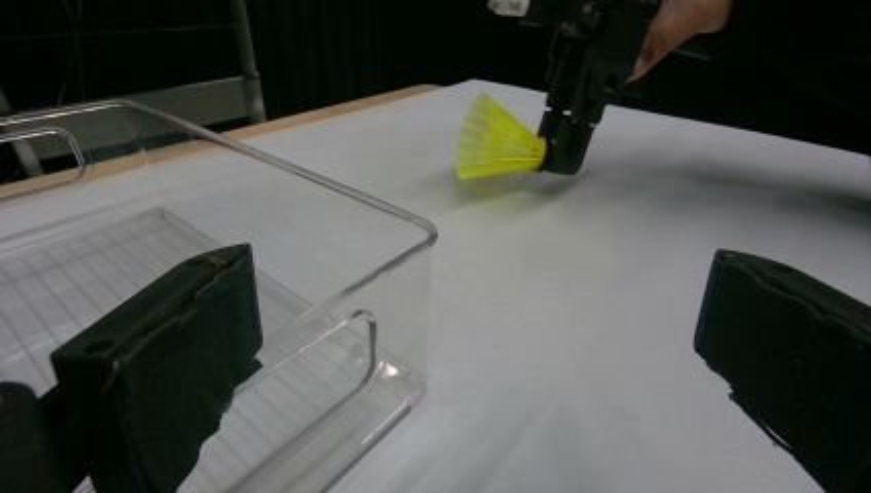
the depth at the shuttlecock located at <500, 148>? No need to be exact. Approx. 33 centimetres.
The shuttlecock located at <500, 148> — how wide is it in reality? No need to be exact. Approx. 6 centimetres.
